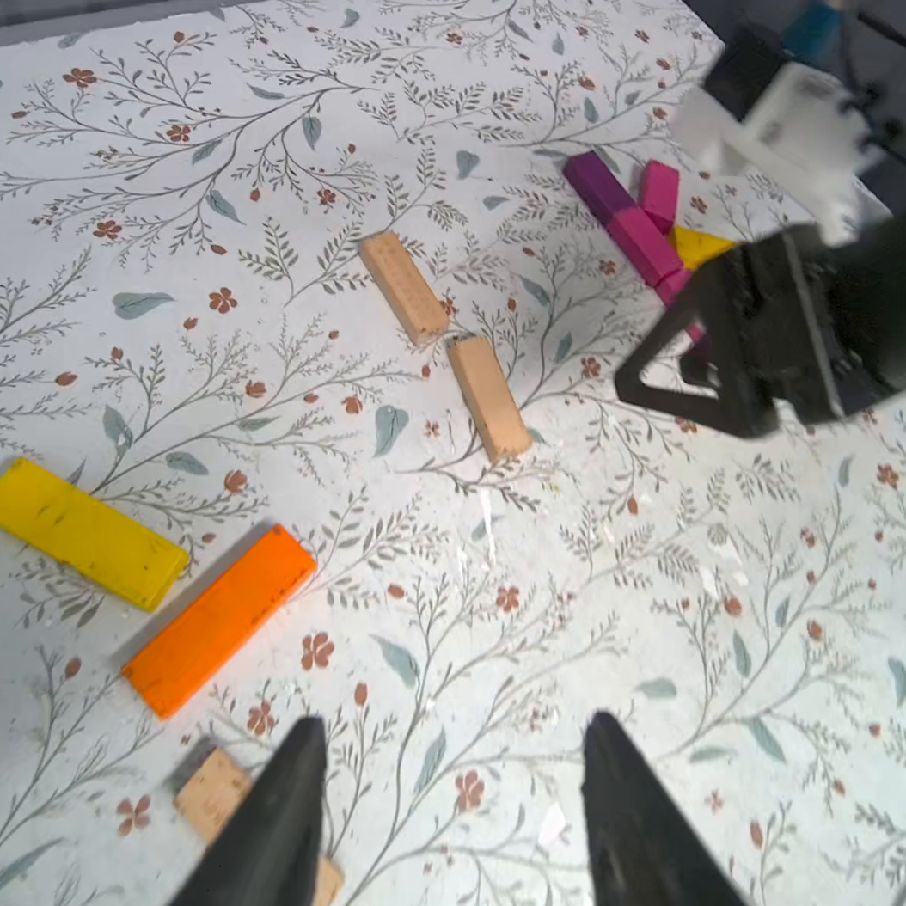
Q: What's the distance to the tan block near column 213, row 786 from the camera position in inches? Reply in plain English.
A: Around 9.4 inches.
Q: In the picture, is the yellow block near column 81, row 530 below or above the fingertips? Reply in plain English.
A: In the picture, the yellow block near column 81, row 530 is above the fingertips.
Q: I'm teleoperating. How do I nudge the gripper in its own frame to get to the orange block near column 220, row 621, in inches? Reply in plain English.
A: Measured from the fingertips in the end effector's frame, the orange block near column 220, row 621 lies 4.1 inches to the left, 4.4 inches down and 5.3 inches forward.
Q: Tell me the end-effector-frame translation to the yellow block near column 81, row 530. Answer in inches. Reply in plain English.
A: Measured from the fingertips in the gripper's own frame, the yellow block near column 81, row 530 lies 6.6 inches to the left, 3.0 inches down and 6.0 inches forward.
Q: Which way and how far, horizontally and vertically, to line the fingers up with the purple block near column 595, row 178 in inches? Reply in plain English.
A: Shift 4.5 inches to the right and 1.4 inches up.
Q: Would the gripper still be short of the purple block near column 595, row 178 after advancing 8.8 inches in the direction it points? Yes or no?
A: Yes
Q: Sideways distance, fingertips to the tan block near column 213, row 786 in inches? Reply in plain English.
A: Roughly 3.8 inches to the left for the tan block near column 213, row 786.
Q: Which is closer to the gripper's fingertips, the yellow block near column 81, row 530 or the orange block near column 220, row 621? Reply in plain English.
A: Looks like the orange block.
